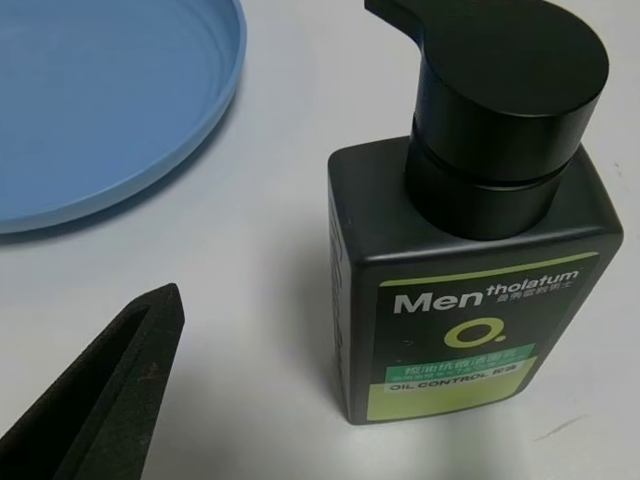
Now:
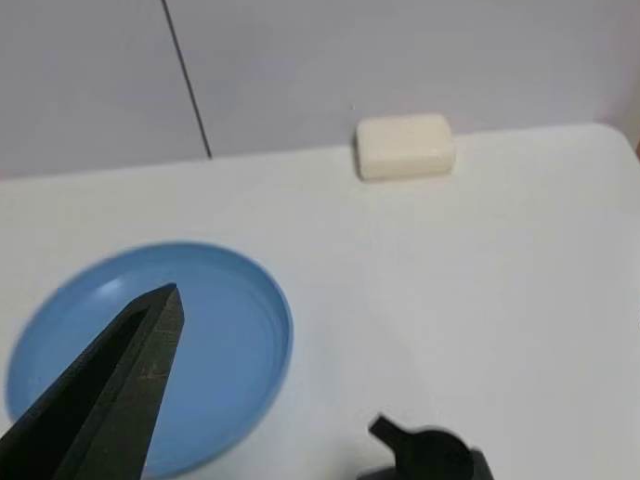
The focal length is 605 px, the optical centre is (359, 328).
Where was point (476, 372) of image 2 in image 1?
hidden
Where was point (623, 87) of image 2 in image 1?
out of view
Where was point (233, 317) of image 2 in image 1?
[161, 37]
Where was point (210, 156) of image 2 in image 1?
out of view
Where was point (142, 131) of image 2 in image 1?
out of view
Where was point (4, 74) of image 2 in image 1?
out of view
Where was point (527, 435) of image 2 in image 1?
hidden
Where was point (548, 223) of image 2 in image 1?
out of view
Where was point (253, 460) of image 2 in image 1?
[171, 227]
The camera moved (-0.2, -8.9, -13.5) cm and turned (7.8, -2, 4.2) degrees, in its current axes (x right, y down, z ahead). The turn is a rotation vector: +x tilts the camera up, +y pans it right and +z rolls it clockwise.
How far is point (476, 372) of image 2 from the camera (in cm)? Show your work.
Same point in image 1: hidden, so can't triangulate
Depth by eye ≈ 42.7 cm
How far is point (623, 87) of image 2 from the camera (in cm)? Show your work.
Same point in image 1: out of view, so can't triangulate
Depth by eye ≈ 56.0 cm
